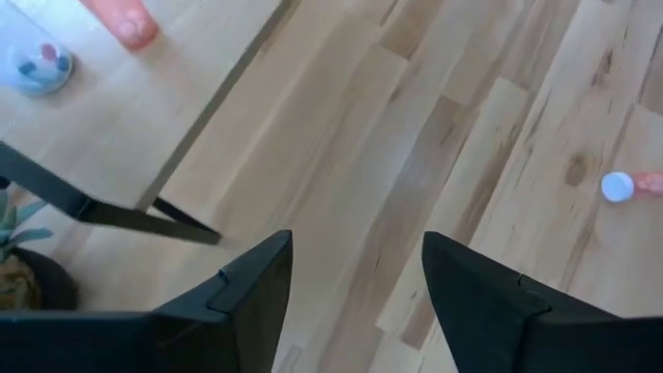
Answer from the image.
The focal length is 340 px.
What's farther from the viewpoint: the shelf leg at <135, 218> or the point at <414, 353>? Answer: point at <414, 353>
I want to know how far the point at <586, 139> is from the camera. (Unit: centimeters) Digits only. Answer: 33.5
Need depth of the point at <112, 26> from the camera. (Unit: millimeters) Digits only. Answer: 169
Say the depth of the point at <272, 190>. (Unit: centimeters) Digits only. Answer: 32.0
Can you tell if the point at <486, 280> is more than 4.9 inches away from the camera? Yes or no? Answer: No.
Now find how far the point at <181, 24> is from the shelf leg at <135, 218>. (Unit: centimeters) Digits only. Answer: 11.0
